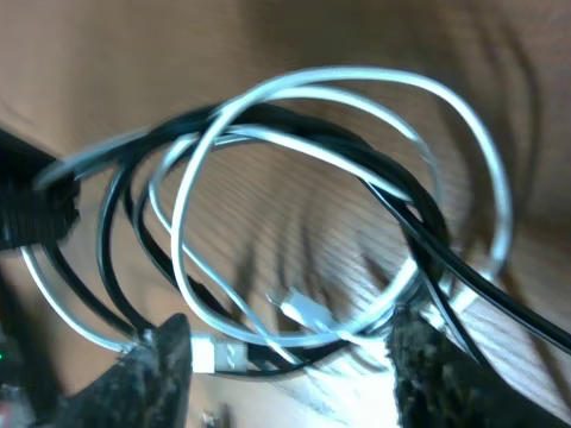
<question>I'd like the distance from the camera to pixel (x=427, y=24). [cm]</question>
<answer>15.1</answer>
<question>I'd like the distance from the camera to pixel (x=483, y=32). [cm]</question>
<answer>13.8</answer>
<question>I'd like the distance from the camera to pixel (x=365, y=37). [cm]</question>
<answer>16.9</answer>
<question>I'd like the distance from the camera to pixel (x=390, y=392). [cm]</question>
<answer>15.3</answer>
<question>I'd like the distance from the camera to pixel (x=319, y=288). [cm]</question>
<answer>17.9</answer>
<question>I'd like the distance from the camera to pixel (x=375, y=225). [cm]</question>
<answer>16.2</answer>
